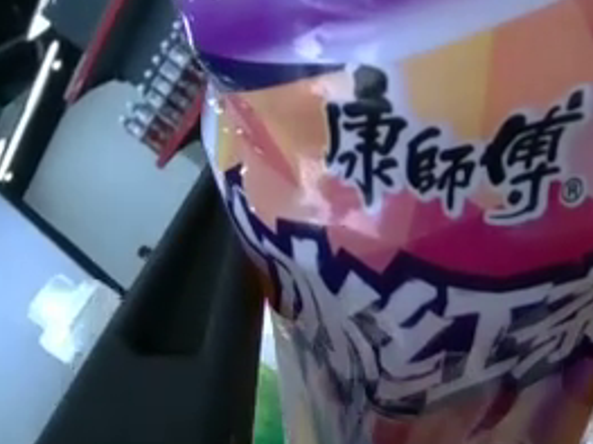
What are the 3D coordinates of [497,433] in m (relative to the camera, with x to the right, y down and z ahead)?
(0.025, 0.026, 0.092)

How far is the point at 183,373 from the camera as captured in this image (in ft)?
0.260

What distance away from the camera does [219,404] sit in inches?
3.05

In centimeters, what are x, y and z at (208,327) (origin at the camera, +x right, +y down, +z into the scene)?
(-0.9, 1.2, 8.5)

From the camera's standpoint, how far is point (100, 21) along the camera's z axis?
214.5cm

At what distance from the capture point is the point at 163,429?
73mm

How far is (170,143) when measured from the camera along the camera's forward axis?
85.20 inches

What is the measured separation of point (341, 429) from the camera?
3.76 inches

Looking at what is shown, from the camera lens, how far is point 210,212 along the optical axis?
99 mm

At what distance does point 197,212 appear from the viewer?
99 millimetres

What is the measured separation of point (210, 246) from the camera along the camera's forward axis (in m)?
0.095
